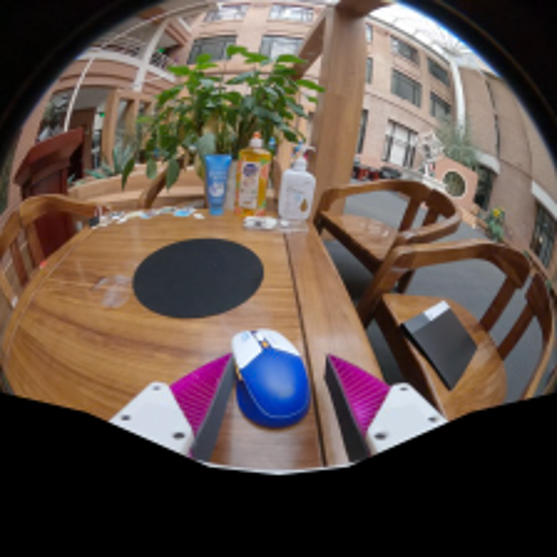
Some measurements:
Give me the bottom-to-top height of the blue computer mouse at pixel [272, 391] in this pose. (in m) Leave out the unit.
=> 0.040
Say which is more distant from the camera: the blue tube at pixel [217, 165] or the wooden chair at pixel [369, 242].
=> wooden chair
